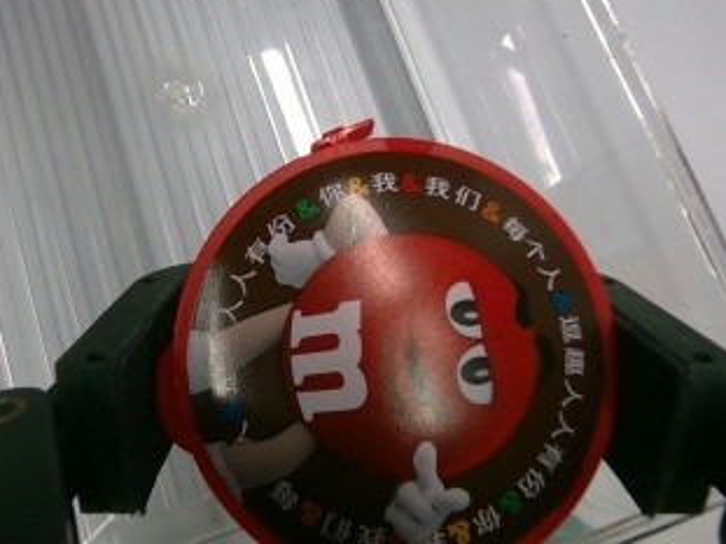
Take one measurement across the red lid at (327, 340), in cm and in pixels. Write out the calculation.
Physical span ≈ 5.5 cm
Endpoints: (176, 340), (610, 340)
Apparent span = 610 - 176 = 434 px
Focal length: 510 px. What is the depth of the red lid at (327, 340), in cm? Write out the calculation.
Distance = focal length * physical span / apparent span = 510 * 5.5 / 434 = 6.5 cm
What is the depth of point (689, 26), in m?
0.182
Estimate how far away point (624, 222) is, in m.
0.165
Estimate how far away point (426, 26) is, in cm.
17.4
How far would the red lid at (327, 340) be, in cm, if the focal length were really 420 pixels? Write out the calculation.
Distance = focal length * physical span / apparent span = 420 * 5.5 / 434 = 5.3 cm
